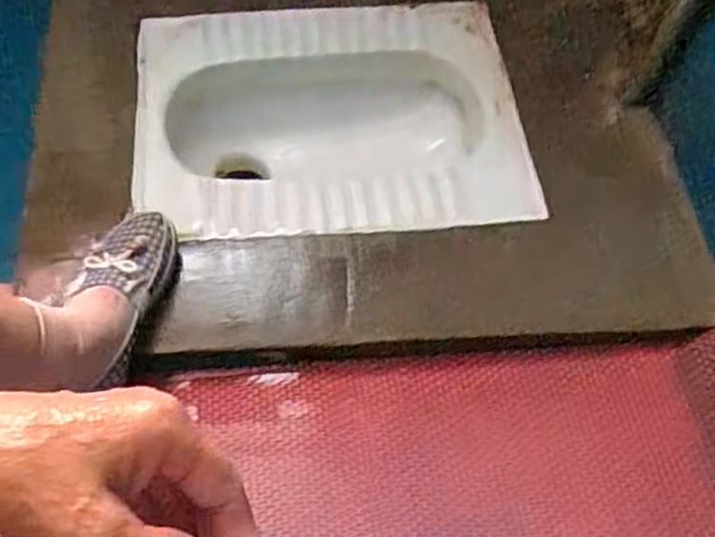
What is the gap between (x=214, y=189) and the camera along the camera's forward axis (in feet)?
2.898

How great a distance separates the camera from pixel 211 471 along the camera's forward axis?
283mm

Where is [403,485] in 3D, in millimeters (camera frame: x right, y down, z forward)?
(47, 223, 730)

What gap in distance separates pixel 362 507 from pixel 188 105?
59.5cm

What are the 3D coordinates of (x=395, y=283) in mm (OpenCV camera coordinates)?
(42, 17, 810)

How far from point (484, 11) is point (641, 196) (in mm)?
348

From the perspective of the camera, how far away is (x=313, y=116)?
1033 millimetres

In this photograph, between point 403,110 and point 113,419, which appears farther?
point 403,110

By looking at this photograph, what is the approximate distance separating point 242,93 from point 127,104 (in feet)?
0.553

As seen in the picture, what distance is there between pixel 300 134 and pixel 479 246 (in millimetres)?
335

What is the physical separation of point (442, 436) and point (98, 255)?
405 mm

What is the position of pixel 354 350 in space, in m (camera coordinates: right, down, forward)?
(-0.004, 0.090, 0.783)

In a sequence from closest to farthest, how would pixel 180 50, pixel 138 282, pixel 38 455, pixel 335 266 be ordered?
pixel 38 455, pixel 138 282, pixel 335 266, pixel 180 50

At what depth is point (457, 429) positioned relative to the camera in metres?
0.755

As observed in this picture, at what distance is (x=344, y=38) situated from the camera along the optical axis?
1.049 m

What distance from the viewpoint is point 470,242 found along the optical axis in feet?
2.767

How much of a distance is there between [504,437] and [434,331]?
0.439ft

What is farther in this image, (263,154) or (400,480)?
(263,154)

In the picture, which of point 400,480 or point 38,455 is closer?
point 38,455

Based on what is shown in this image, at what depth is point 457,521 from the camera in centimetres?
71.4

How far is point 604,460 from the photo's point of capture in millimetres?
754

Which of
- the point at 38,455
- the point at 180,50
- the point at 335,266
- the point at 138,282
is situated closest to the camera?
the point at 38,455

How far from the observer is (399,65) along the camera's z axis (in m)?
1.037
